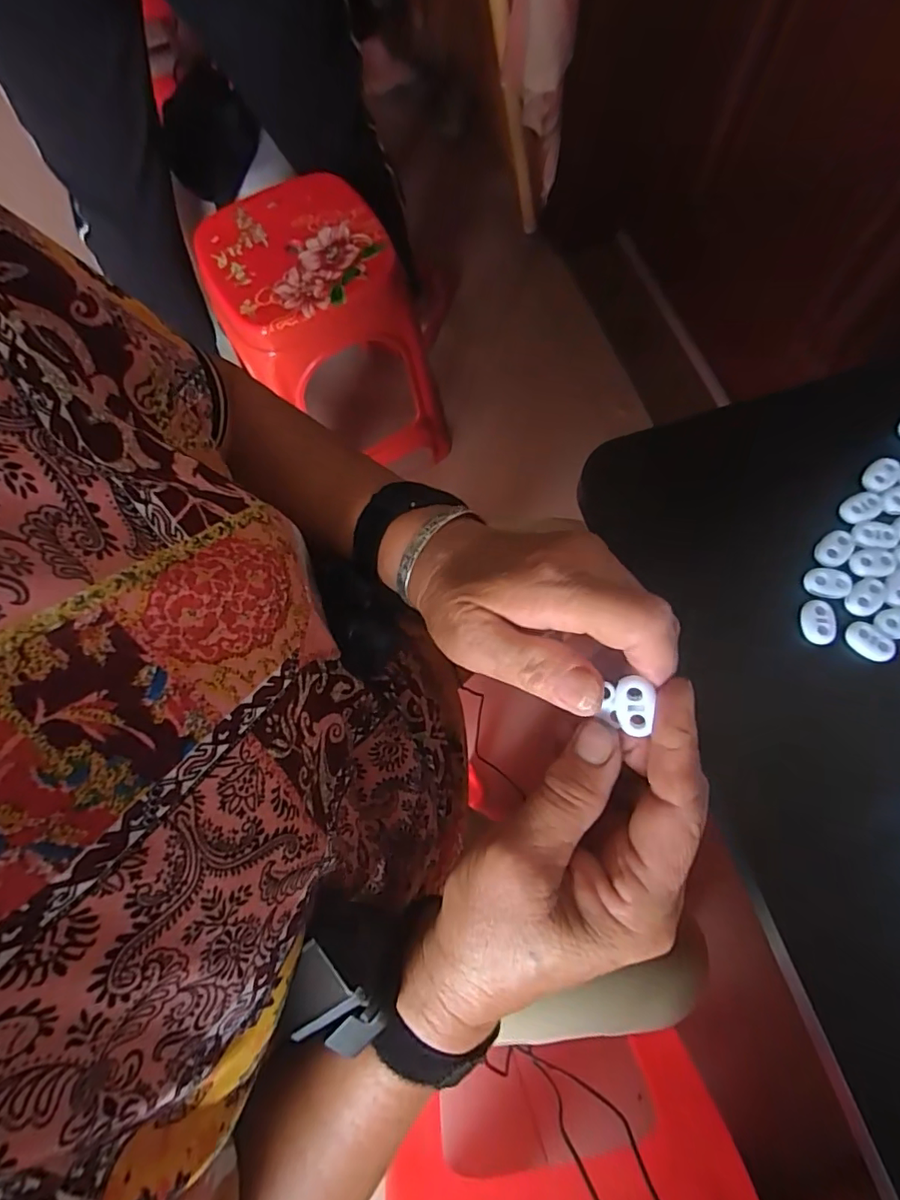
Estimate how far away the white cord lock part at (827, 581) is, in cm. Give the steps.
Endpoints: (802, 580), (852, 587)
Physical size ≈ 2.6 cm
Size in the image = √((852 - 802)² + (587 - 580)²) = 50 px
Focal length ≈ 540 px
Distance = focal length × physical size / size in the image = 540 × 2.6 / 50 = 28.1 cm
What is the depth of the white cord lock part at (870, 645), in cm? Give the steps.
Endpoints: (848, 626), (891, 660)
Physical size ≈ 2.7 cm
Size in the image = √((891 - 848)² + (660 - 626)²) = 55 px
Distance = focal length × physical size / size in the image = 540 × 2.7 / 55 = 26.5 cm
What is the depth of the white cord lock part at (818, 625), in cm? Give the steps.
Endpoints: (818, 599), (818, 646)
Physical size ≈ 2.4 cm
Size in the image = 646 - 599 = 47 px
Distance = focal length × physical size / size in the image = 540 × 2.4 / 47 = 27.6 cm
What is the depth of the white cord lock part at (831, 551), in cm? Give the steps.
Endpoints: (814, 548), (854, 548)
Physical size ≈ 2.1 cm
Size in the image = 854 - 814 = 40 px
Distance = focal length × physical size / size in the image = 540 × 2.1 / 40 = 28.4 cm
